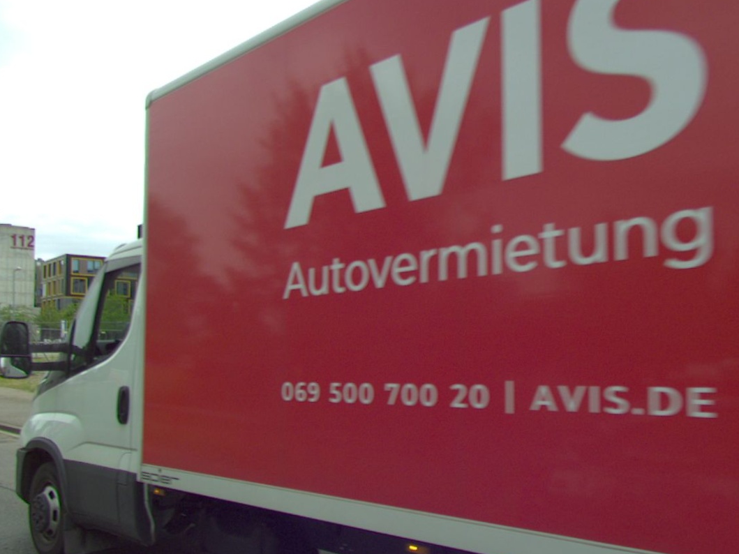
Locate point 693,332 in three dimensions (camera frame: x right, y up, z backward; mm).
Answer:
(874, -147, -1833)

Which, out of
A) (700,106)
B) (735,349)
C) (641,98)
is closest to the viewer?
(735,349)

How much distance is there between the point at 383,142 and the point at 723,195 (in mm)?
1316

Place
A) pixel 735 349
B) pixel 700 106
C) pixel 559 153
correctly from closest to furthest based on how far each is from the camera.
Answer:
1. pixel 735 349
2. pixel 700 106
3. pixel 559 153

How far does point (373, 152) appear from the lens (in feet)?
9.04

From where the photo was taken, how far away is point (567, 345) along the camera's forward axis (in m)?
2.09

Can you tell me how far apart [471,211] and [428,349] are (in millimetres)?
492

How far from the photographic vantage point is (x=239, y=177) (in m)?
3.23

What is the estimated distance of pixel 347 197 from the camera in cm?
285

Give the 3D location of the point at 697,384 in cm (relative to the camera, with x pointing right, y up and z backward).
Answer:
(88, -28, -181)

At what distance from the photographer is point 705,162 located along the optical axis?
1.86m

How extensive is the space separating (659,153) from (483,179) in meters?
0.61

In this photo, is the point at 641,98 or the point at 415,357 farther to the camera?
the point at 415,357

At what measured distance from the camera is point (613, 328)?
6.55ft

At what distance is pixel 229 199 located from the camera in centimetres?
367

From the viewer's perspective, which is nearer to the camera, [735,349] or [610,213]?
[735,349]

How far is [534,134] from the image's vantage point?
7.39ft

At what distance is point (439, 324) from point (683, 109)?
3.30ft

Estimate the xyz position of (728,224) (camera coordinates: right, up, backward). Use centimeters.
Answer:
(95, 13, -181)

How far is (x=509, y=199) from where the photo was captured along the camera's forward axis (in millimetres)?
2299

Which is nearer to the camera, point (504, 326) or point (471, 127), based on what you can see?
point (504, 326)

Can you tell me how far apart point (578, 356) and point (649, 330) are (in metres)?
0.23

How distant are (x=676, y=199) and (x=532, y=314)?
0.54 meters
